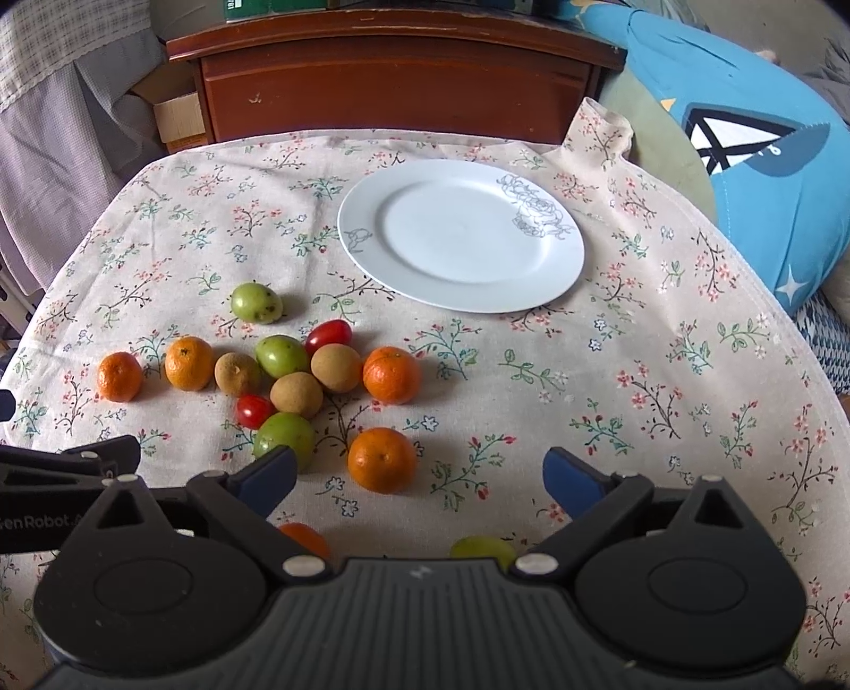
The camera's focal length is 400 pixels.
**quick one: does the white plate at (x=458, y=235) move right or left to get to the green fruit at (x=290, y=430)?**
left

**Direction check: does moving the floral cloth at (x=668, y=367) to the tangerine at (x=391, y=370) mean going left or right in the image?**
left

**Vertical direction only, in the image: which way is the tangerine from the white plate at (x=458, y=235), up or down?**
down

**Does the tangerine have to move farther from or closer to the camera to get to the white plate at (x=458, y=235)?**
farther

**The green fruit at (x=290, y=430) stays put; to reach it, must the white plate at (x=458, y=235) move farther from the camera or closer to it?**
closer

